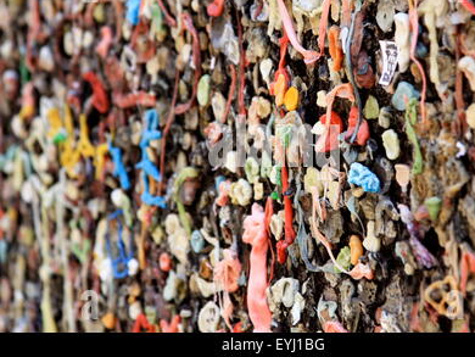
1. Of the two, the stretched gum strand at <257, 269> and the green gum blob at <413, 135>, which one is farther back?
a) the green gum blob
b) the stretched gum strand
b
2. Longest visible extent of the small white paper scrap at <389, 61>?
31 millimeters
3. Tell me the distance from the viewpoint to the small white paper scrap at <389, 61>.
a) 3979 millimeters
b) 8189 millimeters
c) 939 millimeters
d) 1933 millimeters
c
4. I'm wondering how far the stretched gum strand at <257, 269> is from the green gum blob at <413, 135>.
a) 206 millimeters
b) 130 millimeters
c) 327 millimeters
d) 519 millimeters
a
